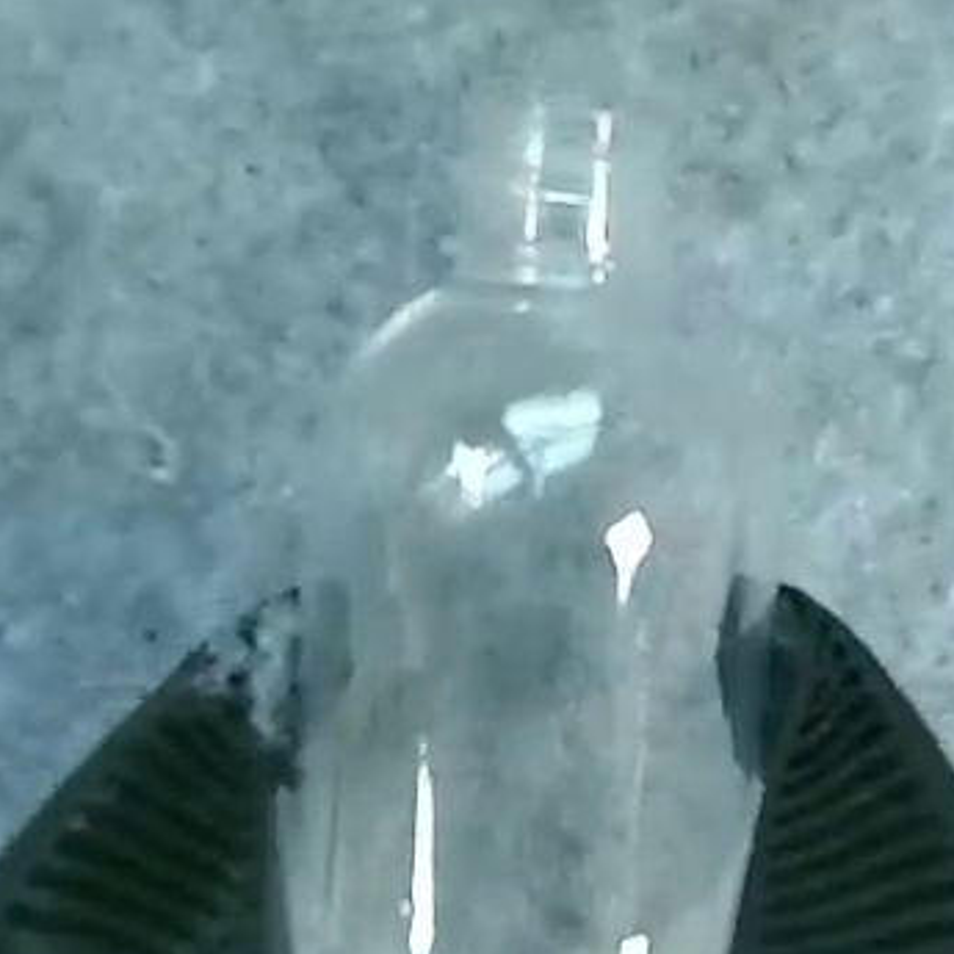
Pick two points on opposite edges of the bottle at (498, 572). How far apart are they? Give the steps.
Actual size ≈ 4.5 cm
Opposite edges: (308, 572), (736, 572)
Size in the image = 736 - 308 = 428 px
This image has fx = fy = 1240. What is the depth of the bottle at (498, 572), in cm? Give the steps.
Distance from the camera = focal length × actual size / size in the image = 1240 × 4.5 / 428 = 13.0 cm
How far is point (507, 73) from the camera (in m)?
0.135
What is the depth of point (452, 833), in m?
0.131
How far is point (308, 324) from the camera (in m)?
0.132
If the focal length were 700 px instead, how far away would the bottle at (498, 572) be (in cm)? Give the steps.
Distance from the camera = focal length × actual size / size in the image = 700 × 4.5 / 428 = 7.4 cm
